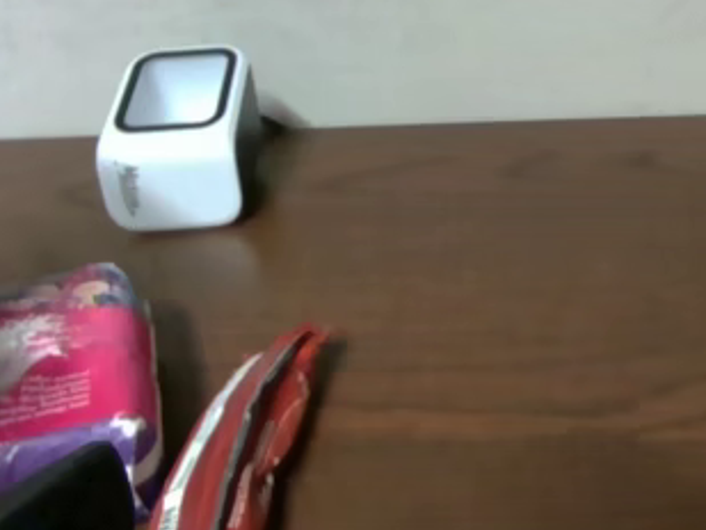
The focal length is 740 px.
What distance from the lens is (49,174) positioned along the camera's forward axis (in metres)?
0.619

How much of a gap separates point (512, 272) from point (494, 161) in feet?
0.483

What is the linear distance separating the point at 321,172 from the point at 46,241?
0.185m

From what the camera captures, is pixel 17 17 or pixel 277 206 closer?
pixel 277 206

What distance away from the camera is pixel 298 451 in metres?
0.329

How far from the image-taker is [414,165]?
54.9 cm

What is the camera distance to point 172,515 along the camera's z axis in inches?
10.71

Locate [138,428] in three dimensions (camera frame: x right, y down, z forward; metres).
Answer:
(-0.076, 0.059, 0.290)

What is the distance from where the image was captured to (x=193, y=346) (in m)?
0.406

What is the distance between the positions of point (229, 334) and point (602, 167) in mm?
279

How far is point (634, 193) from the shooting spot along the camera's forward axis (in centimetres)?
46.8

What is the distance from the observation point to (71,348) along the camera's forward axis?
31.6cm

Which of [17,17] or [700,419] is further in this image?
[17,17]

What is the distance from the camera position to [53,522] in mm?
87

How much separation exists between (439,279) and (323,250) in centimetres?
8.3

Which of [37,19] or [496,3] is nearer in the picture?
[496,3]

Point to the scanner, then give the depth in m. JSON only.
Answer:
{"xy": [179, 133], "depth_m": 0.483}

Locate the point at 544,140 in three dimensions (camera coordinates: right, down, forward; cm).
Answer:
(14.8, -9.6, 55.4)
